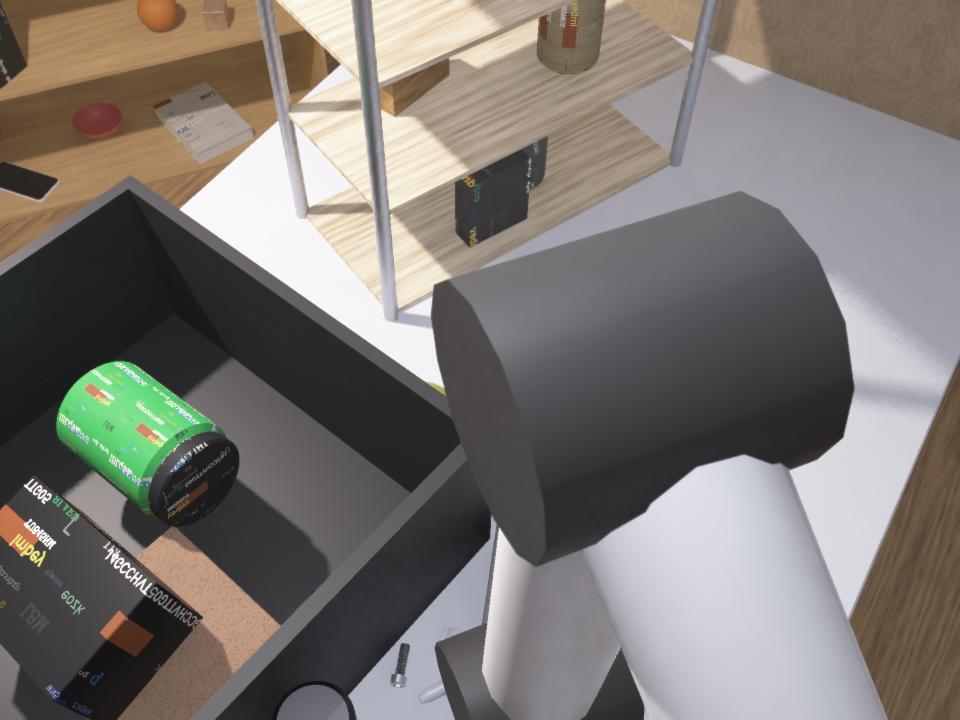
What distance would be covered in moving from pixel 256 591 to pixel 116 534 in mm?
133

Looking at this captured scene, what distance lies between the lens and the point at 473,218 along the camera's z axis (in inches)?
39.69

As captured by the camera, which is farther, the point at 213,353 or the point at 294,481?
the point at 213,353

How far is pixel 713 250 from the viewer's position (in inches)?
10.80

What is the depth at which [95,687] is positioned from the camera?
0.657 m

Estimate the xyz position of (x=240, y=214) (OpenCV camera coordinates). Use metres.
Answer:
(-0.253, -0.154, 1.073)

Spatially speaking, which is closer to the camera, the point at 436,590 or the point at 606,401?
the point at 606,401

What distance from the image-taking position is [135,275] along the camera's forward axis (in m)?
0.917

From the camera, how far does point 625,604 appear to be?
28.8 centimetres

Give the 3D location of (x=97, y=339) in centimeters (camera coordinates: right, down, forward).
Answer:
(-34.8, -1.9, 92.3)

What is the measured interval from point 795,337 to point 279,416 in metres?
0.707

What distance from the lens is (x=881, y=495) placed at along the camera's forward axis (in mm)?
882

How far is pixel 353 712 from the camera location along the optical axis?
0.638 metres

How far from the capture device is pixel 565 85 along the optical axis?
984 mm

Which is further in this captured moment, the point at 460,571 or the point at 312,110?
the point at 312,110

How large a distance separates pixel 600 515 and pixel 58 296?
712mm

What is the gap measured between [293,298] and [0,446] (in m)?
0.326
